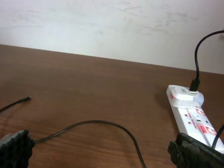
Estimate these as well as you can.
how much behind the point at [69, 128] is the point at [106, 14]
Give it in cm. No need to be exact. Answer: 24
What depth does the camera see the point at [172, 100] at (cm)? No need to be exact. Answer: 36
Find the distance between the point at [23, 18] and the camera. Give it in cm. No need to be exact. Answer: 56
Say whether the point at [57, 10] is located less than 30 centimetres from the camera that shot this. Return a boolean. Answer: false
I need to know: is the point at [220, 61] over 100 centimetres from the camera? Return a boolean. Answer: false
